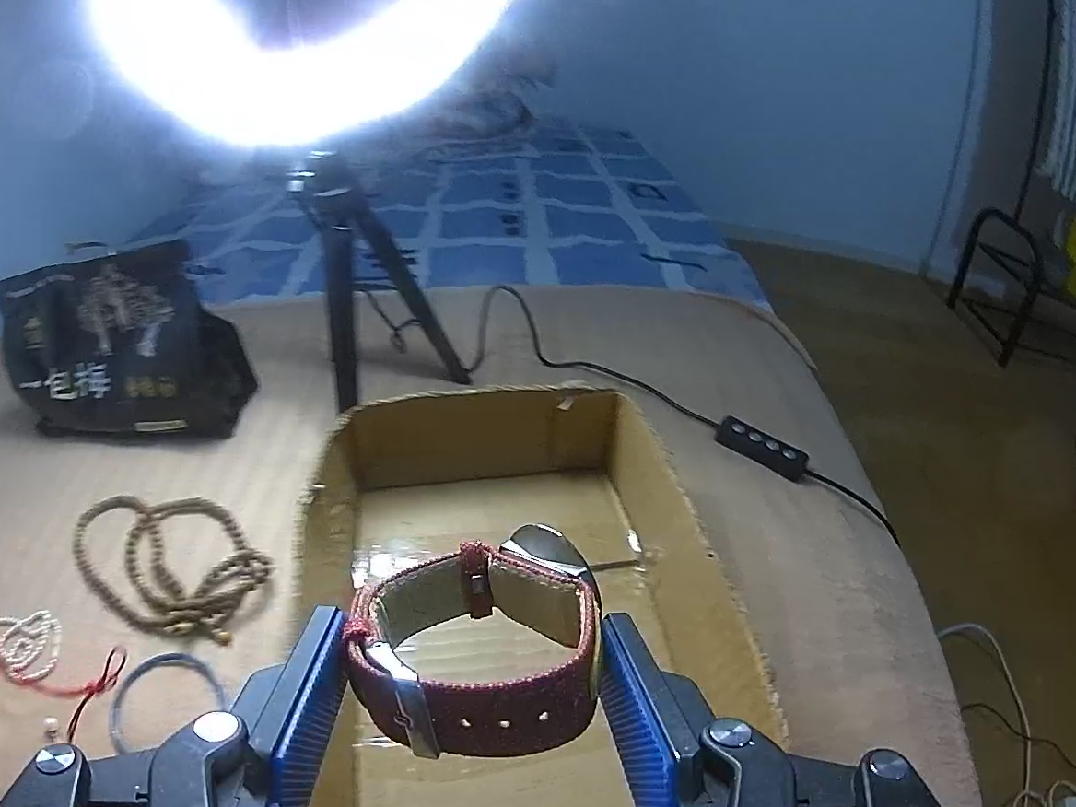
Q1. Along a one-metre shelf, which could you line up more of, end to end: the red-strapped watch or the black bag @ (111, 344)?
A1. the red-strapped watch

Q2. Suppose the photo fades out column by column, beginning on the right. Is the black bag @ (111, 344) gone before the middle of the picture?
A2. no

Q3. Which item needs a wide doorway for the arm to carry it through, the red-strapped watch or the black bag @ (111, 344)?
A3. the black bag

